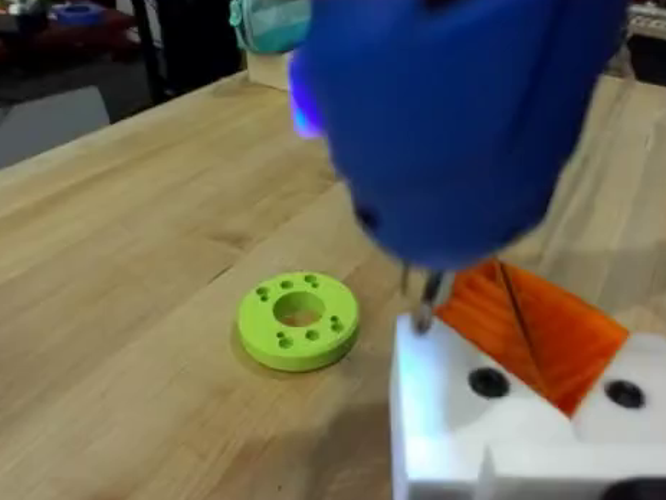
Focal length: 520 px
<question>Let me check the distance from pixel (150,100) to pixel (128,105).
Options: 11.6 cm | 6.8 cm</question>
<answer>11.6 cm</answer>
<question>Let me check the distance from pixel (180,131) to pixel (286,340).
Options: 23.3 cm | 40.6 cm</question>
<answer>40.6 cm</answer>
<question>Let me check the distance from pixel (259,298) to pixel (177,144).
Options: 176.0 cm | 57.1 cm | 32.5 cm | 100.3 cm</question>
<answer>32.5 cm</answer>
